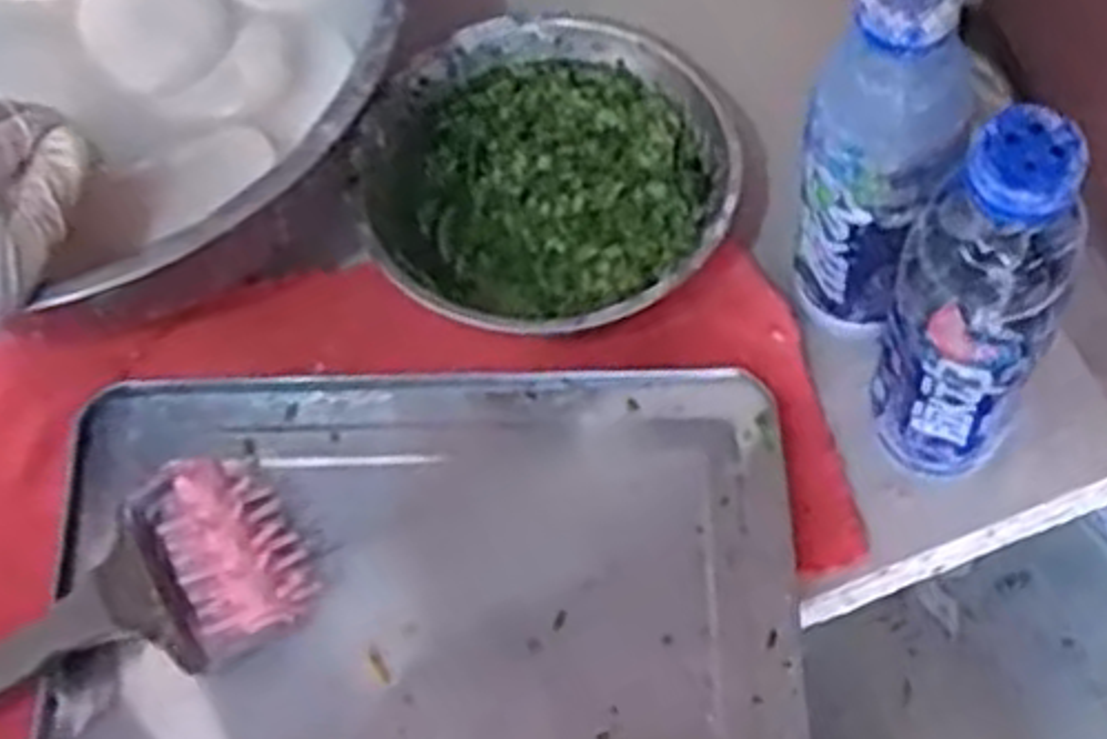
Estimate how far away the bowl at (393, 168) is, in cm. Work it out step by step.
Opposite edges: (353, 170), (742, 170)
Actual span ≈ 20.3 cm
Apparent span = 742 − 353 = 389 px
Focal length ≈ 1270 px
Depth = focal length × actual span / apparent span = 1270 × 20.3 / 389 = 66.3 cm
